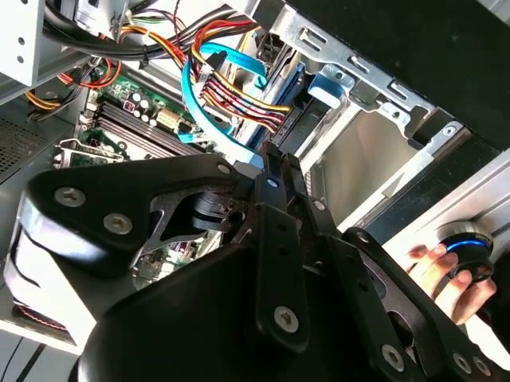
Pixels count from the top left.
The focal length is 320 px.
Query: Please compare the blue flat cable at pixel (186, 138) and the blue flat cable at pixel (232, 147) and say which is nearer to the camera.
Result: The blue flat cable at pixel (232, 147)
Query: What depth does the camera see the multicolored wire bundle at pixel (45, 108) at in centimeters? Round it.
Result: ~30 cm
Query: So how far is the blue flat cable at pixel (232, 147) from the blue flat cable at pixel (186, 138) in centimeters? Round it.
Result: ~16 cm
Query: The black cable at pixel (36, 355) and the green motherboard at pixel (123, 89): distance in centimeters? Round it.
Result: ~129 cm
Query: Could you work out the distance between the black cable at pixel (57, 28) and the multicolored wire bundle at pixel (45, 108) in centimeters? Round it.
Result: ~12 cm
